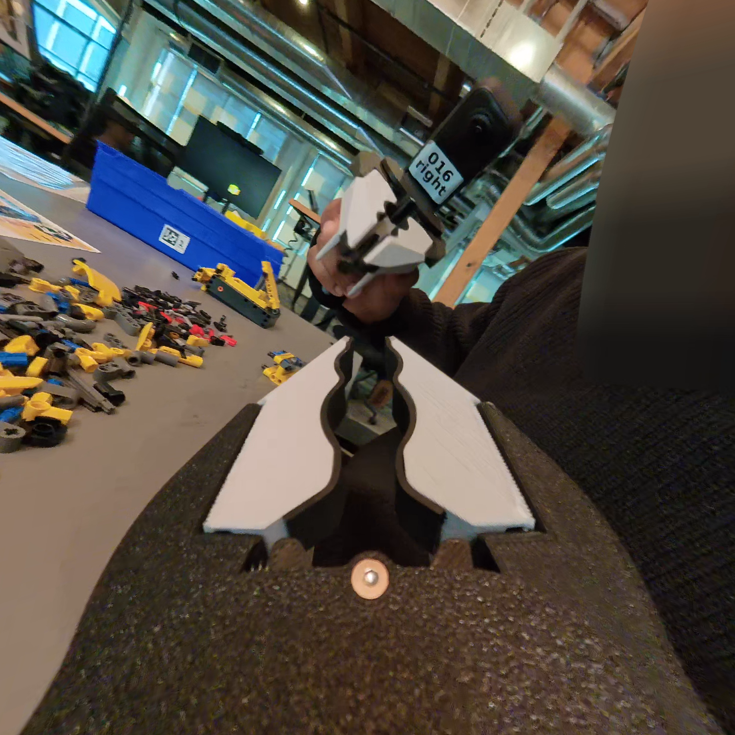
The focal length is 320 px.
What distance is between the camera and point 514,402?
0.830ft

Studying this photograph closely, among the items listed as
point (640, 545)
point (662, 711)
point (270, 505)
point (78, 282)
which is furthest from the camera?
point (78, 282)

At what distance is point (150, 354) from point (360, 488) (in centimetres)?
18.6

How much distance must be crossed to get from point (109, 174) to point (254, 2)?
5.477 meters

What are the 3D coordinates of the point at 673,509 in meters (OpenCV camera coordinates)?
(0.141, 0.066, 0.144)

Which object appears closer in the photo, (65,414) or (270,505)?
(270,505)

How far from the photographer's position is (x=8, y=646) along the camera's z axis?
87 mm

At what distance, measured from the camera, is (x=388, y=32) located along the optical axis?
3.454 meters

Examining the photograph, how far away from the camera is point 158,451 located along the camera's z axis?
0.175 meters

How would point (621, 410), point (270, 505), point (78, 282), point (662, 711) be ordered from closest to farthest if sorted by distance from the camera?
point (662, 711), point (270, 505), point (621, 410), point (78, 282)

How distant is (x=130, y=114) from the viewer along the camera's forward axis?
1.683m

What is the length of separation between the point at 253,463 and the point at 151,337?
0.255 m

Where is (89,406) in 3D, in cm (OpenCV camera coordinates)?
(-14.6, 2.1, 17.3)

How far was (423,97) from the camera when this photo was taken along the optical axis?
4.040 metres

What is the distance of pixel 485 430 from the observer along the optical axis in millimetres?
85

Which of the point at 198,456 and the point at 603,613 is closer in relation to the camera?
the point at 603,613

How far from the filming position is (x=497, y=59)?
2.182 meters

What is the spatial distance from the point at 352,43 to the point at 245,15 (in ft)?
4.903

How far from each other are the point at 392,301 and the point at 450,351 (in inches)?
5.22

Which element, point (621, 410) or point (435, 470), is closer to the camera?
point (435, 470)

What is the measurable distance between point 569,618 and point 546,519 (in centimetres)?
2.0

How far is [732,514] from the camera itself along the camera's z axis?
0.130 meters

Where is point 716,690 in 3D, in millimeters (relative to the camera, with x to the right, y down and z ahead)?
(127, 118, 112)
